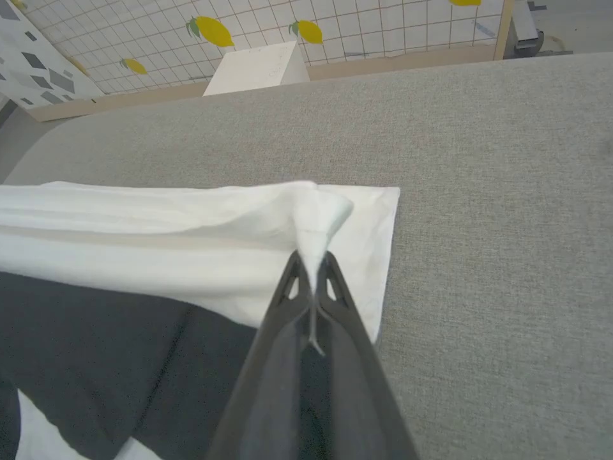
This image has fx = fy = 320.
Q: Camera distance of the surface at (207, 181), in cm? Use a full sentence.
A: The surface at (207, 181) has a depth from the camera of 29.0cm.
Q: the depth at the surface at (29, 371), in cm? Use a full sentence.
A: The surface at (29, 371) appears at a camera distance of 22.5cm.
Q: Depth-wise, which is further back, the surface at (41, 312) or the surface at (476, 18)? Use a full sentence.
A: Of the surface at (41, 312) and the surface at (476, 18), the one farther from the camera is the surface at (476, 18).
Q: Of the surface at (533, 100) and the surface at (106, 35), which is a longer way from the camera? Use a full sentence.
A: Of the surface at (533, 100) and the surface at (106, 35), the more distant from the viewpoint is the surface at (106, 35).
